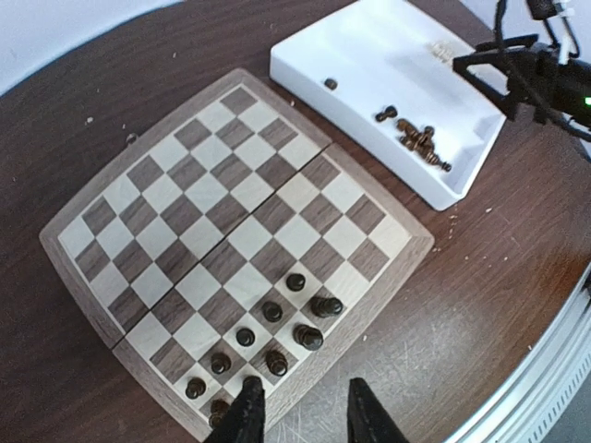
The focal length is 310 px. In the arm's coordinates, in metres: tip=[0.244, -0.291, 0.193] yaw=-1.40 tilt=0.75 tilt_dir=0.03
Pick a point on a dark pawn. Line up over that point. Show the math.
Dark pawn: at (307, 336)
Spot straight below the gripper: (281, 353)
Gap right in the image ≈ 0.015 m
Gap up in the image ≈ 0.017 m
Image right, in the arm's axes = (cos(yaw), sin(yaw)) = (cos(-1.40), sin(-1.40)) = (0.170, -0.985)
Image up, in the arm's axes = (-sin(yaw), cos(yaw)) = (0.985, 0.170)
Move = gap right × image right + gap up × image up = 0.015 × (0.170, -0.985) + 0.017 × (0.985, 0.170) = (0.019, -0.012) m
Goal = tip + move = (0.244, -0.291) + (0.019, -0.012) = (0.263, -0.303) m
Length of the move = √(0.019² + (-0.012)²) = 0.022 m
Lined up before the move (within 0.02 m)? 0.022 ≥ 0.02, so no
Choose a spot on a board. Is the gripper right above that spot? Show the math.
Board: at (235, 197)
Spot straight below the gripper: (281, 353)
Gap right in the image ≈ -0.045 m
Gap up in the image ≈ 0.134 m
Image right, in the arm's axes = (cos(yaw), sin(yaw)) = (cos(-1.40), sin(-1.40)) = (0.170, -0.985)
Image up, in the arm's axes = (-sin(yaw), cos(yaw)) = (0.985, 0.170)
Move = gap right × image right + gap up × image up = -0.045 × (0.170, -0.985) + 0.134 × (0.985, 0.170) = (0.124, 0.067) m
Goal = tip + move = (0.244, -0.291) + (0.124, 0.067) = (0.368, -0.224) m
Length of the move = √(0.124² + 0.067²) = 0.141 m
Lined up (within 0.02 m)? 0.141 ≥ 0.02, so no
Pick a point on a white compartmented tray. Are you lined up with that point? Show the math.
White compartmented tray: at (386, 53)
Spot straight below the gripper: (281, 353)
Gap right in the image ≈ 0.136 m
Gap up in the image ≈ 0.385 m
Image right, in the arm's axes = (cos(yaw), sin(yaw)) = (cos(-1.40), sin(-1.40)) = (0.170, -0.985)
Image up, in the arm's axes = (-sin(yaw), cos(yaw)) = (0.985, 0.170)
Move = gap right × image right + gap up × image up = 0.136 × (0.170, -0.985) + 0.385 × (0.985, 0.170) = (0.402, -0.069) m
Goal = tip + move = (0.244, -0.291) + (0.402, -0.069) = (0.646, -0.360) m
Length of the move = √(0.402² + (-0.069)²) = 0.408 m
Lined up (within 0.02 m)? 0.408 ≥ 0.02, so no
